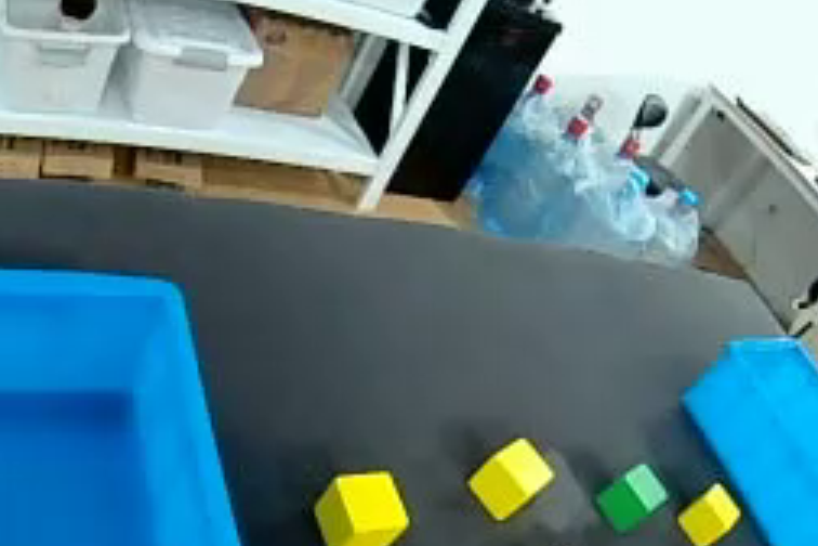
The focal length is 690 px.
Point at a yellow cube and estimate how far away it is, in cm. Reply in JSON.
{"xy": [361, 515], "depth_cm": 30.6}
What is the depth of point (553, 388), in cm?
48.0
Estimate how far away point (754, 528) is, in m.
0.472
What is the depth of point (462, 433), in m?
0.409
